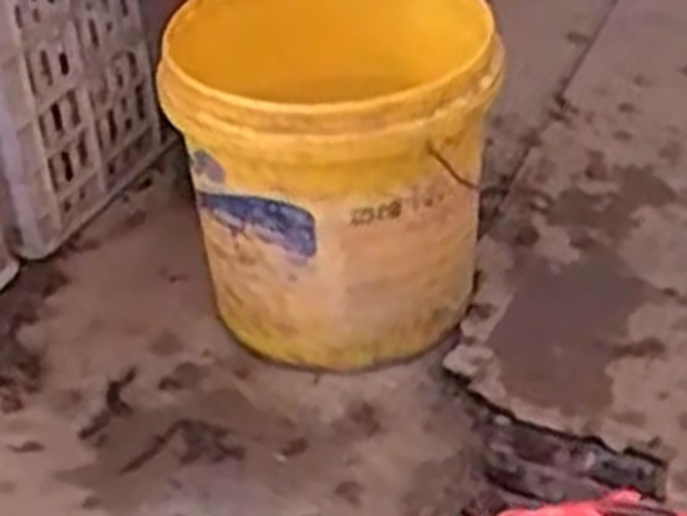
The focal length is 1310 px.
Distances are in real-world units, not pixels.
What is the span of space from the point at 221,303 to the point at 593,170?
1.542 feet

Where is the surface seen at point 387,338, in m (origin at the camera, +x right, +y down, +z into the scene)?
(0.038, 0.070, 1.137)

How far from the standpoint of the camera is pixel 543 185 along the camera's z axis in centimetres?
138.3

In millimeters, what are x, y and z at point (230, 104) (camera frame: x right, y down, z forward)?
(-84, -114, 978)

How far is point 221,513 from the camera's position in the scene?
1002 millimetres

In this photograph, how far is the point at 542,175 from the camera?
1.40 metres

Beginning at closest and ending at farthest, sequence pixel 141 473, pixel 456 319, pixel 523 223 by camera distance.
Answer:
pixel 141 473 < pixel 456 319 < pixel 523 223

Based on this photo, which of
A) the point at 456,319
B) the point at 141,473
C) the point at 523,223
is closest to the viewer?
the point at 141,473

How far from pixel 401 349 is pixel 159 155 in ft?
1.37

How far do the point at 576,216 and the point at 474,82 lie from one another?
0.33 m

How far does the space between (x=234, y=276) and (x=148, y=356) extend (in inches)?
4.55

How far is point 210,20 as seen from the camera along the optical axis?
123.1 centimetres

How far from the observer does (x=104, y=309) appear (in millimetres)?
1225

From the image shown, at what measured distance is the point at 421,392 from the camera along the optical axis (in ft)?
3.61

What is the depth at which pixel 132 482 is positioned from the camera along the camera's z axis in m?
1.03

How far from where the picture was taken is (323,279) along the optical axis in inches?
42.03

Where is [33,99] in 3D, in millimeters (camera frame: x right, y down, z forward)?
(-298, -152, 1257)

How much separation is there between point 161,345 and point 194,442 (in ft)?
0.46

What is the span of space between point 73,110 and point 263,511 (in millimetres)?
511

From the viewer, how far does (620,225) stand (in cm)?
131.3

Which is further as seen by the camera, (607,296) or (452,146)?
(607,296)

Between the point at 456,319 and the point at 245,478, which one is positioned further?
the point at 456,319
